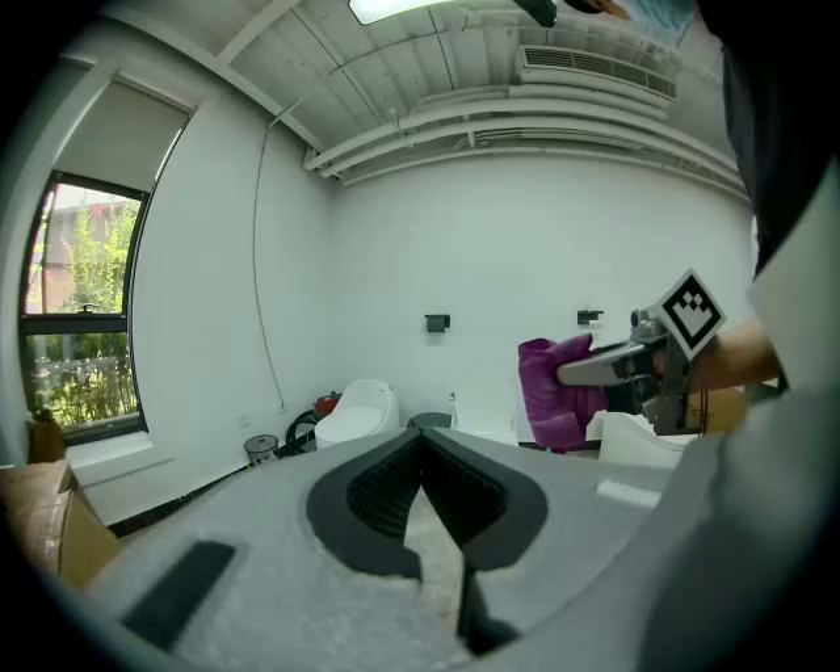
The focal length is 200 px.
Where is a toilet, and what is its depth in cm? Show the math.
Pixel: (369, 410)
Opposite edges: (326, 417), (395, 399)
Span in the image = sqrt((395 - 326)^2 + (417 - 399)^2) = 71 px
Real span ≈ 47.8 cm
Depth = focal length * real span / span in the image = 200 * 47.8 / 71 = 134.6 cm
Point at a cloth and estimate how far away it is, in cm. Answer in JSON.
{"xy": [561, 411], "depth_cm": 20.1}
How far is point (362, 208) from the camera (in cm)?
175.3
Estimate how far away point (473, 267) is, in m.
1.456
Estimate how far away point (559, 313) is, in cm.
126.9
